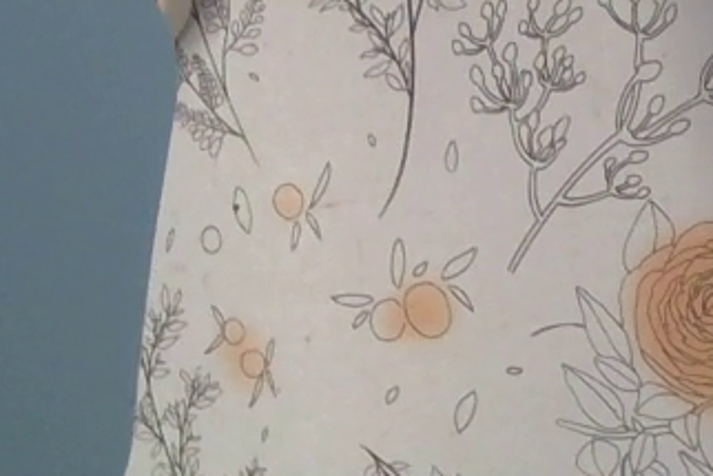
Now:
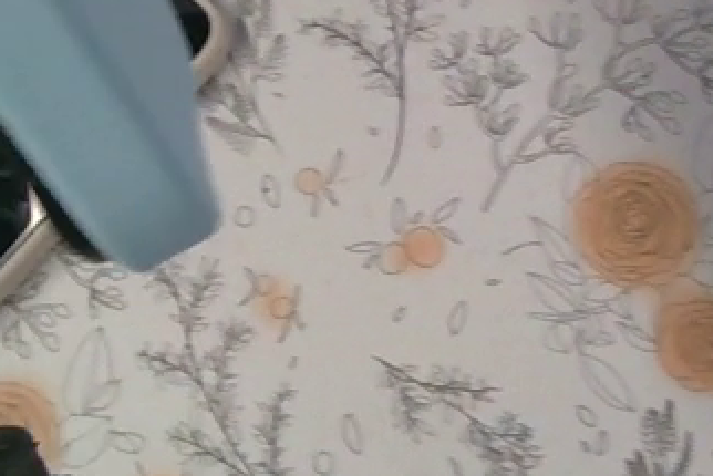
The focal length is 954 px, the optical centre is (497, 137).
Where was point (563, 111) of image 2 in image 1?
[635, 135]
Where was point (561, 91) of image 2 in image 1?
[634, 103]
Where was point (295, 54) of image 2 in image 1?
[276, 18]
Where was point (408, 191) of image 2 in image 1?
[412, 231]
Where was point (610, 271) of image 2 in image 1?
[677, 379]
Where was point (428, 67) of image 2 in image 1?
[450, 50]
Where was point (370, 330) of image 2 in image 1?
[356, 410]
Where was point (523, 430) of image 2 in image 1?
out of view
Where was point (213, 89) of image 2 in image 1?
[179, 56]
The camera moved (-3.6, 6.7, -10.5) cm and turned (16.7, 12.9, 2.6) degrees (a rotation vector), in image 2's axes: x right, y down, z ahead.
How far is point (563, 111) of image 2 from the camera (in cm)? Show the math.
Match in image 1: (635, 135)
Lens distortion: small
Without the rotation = (635, 135) rotated by (-16.7, -12.9, -2.6) degrees = (425, 420)
Shift in y = 420 - 111 = 309 px
Pixels from centre = 420 - 137 = 283 px
Depth = (focal length * move down - pixels from centre * move ahead) / shift = (954 * 6.7 - 283 * (-10.5)) / 309 = (6391.8 - (-2971.5)) / 309 = 9363.3 / 309 = 30.3 cm
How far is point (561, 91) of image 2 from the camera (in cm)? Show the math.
Match in image 1: (634, 103)
Lens distortion: small
Without the rotation = (634, 103) rotated by (-16.7, -12.9, -2.6) degrees = (422, 385)
Shift in y = 385 - 91 = 294 px
Pixels from centre = 385 - 137 = 248 px
Depth = (focal length * move down - pixels from centre * move ahead) / shift = (954 * 6.7 - 248 * (-10.5)) / 294 = (6391.8 - (-2604)) / 294 = 8995.8 / 294 = 30.6 cm
